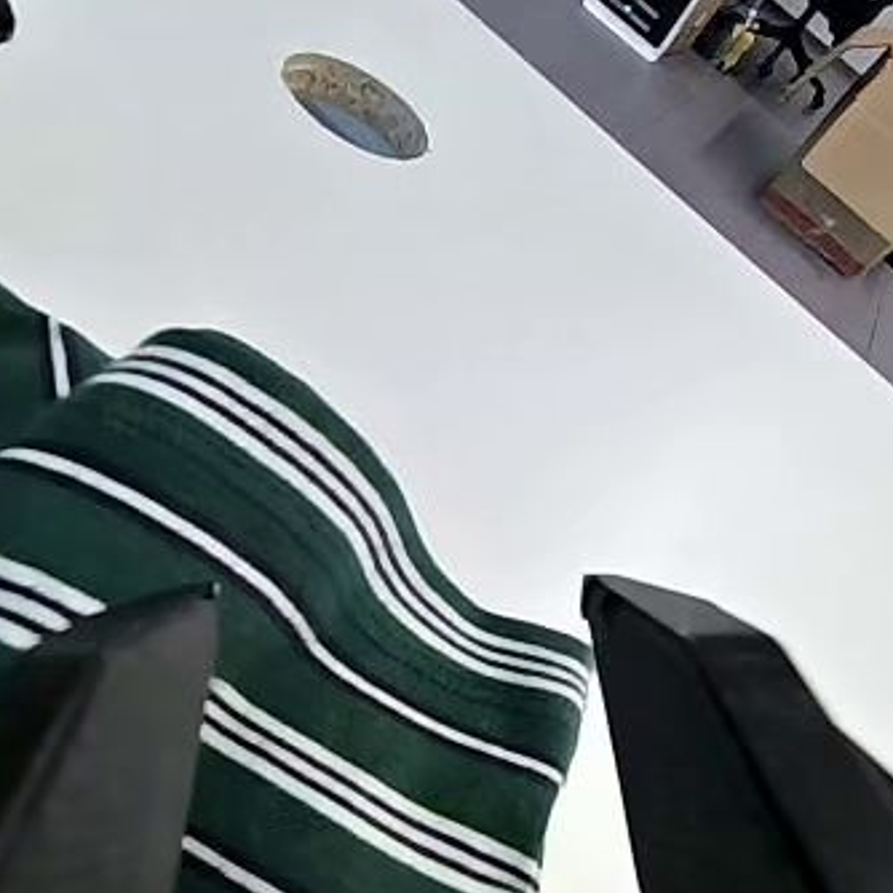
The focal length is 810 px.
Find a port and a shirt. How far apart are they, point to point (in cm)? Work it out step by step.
Port: at (354, 102), depth ≈ 28.2 cm
Shirt: at (255, 557), depth ≈ 12.0 cm
Offset across the image ≈ 14.8 cm
Depth offset = 28.2 − 12.0 = 16.2 cm
Total distance = √(offset across the image² + depth offset²) = √(14.8² + 16.2²) = 21.9 cm
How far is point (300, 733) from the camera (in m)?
0.12
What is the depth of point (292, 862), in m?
0.12
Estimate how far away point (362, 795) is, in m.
0.12
